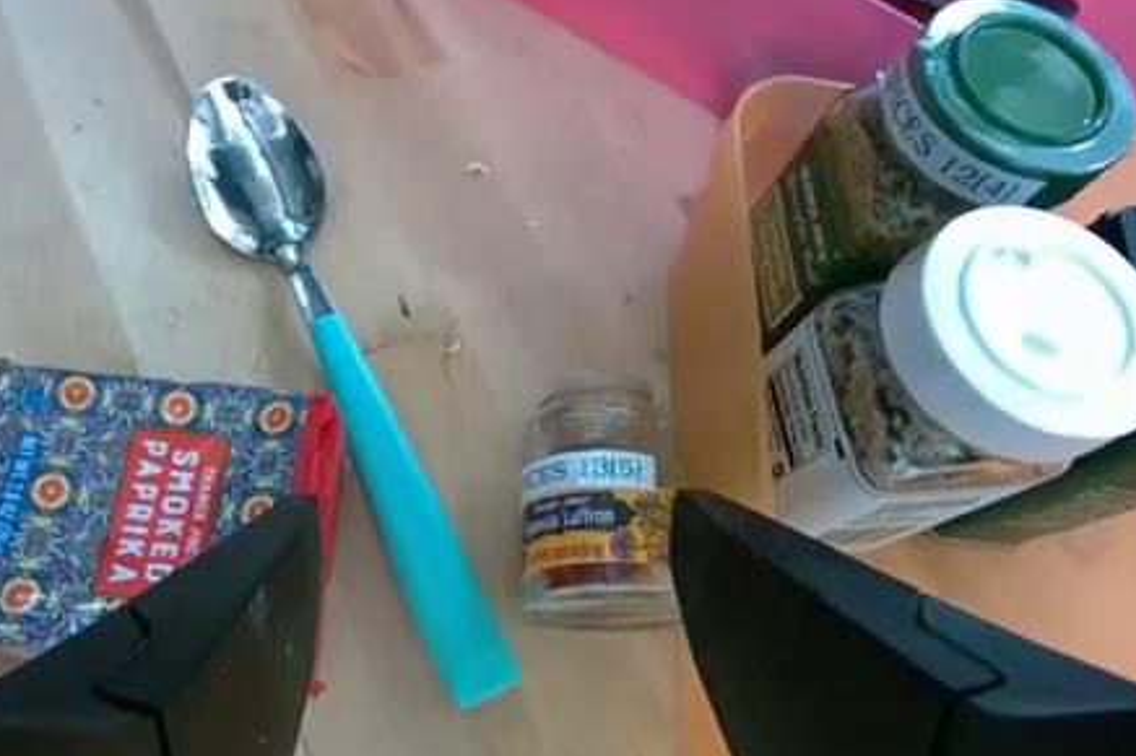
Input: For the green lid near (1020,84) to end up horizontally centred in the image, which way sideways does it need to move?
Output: Left
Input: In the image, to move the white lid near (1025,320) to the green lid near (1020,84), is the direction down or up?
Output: Up
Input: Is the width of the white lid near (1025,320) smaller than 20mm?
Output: No
